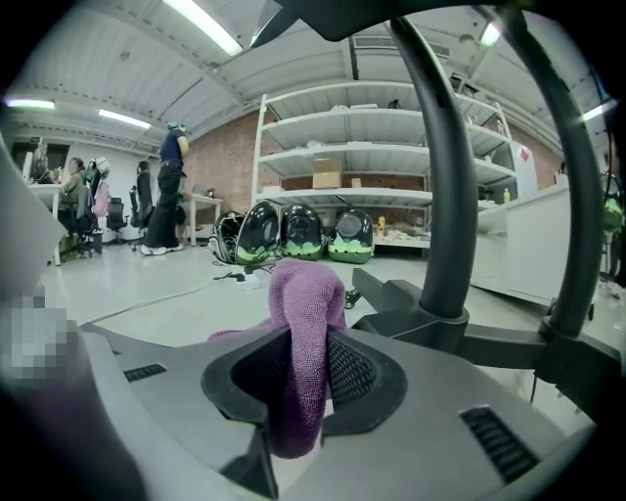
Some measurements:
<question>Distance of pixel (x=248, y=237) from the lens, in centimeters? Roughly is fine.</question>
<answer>It's roughly 83 centimeters from the lens.</answer>
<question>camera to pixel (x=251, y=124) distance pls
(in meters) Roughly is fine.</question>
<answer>Estimated at 2.10 meters.</answer>
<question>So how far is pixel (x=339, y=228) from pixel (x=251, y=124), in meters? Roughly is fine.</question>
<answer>About 2.72 meters apart.</answer>
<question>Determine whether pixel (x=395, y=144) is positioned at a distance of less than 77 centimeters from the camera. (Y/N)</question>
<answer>N</answer>
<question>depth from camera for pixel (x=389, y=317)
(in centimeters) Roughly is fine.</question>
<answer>Roughly 12 centimeters.</answer>
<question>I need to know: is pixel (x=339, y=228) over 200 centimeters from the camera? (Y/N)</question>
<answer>N</answer>
